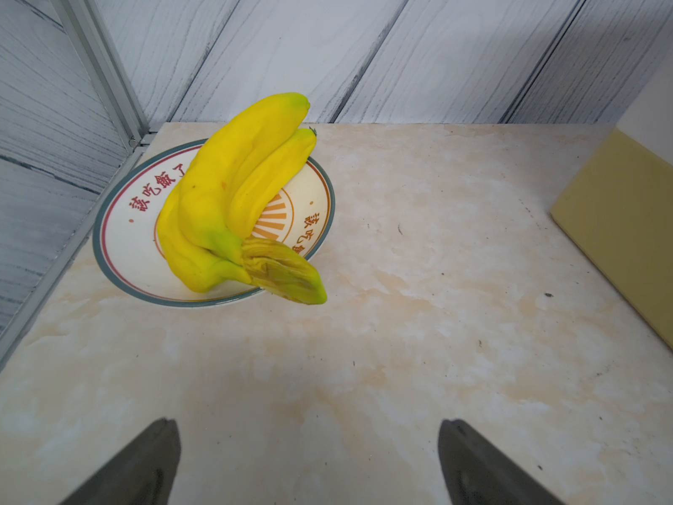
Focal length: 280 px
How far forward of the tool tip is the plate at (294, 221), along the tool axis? 6.9 inches
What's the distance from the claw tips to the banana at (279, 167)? 7.9 inches
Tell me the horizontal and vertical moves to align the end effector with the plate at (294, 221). left: 0.2 inches, up: 0.4 inches
